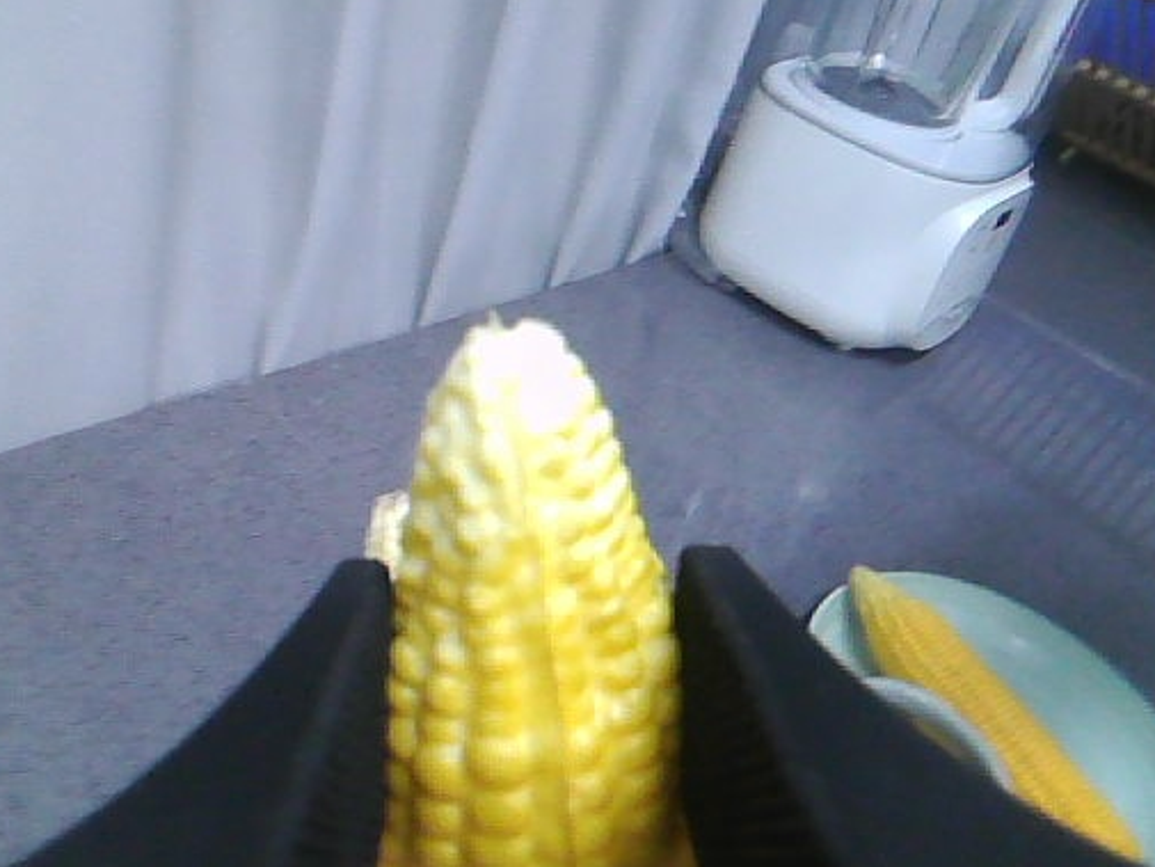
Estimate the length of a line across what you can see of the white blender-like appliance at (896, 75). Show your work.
Real size ≈ 20.1 cm
Opposite edges: (809, 38), (1039, 137)
Size in pixels = √((1039 − 809)² + (137 − 38)²) = 250 px
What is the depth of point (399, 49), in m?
0.63
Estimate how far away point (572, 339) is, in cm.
81.1
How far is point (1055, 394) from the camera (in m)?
0.92
